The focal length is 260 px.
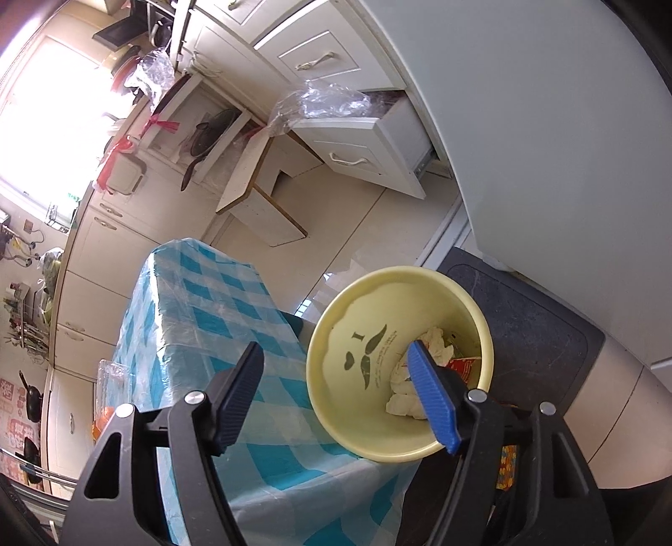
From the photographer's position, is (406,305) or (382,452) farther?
(406,305)

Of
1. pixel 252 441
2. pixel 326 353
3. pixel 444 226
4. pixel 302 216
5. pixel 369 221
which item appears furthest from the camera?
pixel 302 216

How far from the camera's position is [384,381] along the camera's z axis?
1.428 feet

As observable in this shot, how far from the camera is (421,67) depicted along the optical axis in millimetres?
139

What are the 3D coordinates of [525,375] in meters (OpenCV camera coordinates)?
(0.326, 0.162, 0.335)

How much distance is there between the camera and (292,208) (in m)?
0.905

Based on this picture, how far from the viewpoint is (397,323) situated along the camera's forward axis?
410 mm

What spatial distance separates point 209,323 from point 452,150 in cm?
35.3

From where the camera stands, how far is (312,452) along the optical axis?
222mm

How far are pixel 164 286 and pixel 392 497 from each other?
409 mm

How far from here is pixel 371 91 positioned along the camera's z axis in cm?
39.1

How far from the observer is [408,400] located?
14.65 inches

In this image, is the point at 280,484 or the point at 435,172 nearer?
the point at 280,484

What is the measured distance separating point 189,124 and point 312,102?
776mm

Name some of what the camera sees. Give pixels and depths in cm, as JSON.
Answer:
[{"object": "dark mat", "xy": [536, 332], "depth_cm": 34.9}]

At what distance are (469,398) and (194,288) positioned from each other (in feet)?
1.379

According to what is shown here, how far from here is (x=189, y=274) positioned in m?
0.420

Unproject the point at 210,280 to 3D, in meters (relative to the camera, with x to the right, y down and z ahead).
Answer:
(-0.247, -0.002, 0.466)
